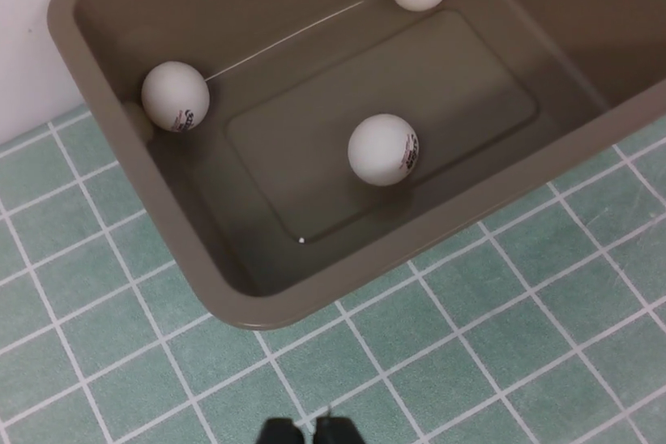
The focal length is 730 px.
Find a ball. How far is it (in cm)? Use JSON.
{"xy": [382, 143], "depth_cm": 40.3}
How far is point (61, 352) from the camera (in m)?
0.406
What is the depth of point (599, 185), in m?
0.433
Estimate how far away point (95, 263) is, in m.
0.426
